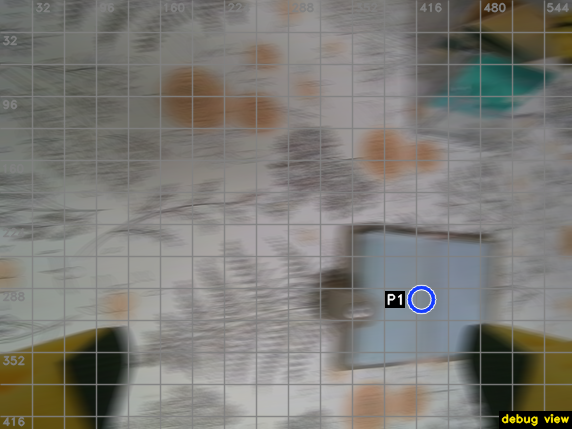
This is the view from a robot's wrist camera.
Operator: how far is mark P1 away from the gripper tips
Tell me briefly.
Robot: Estimated at 20.6 centimetres.
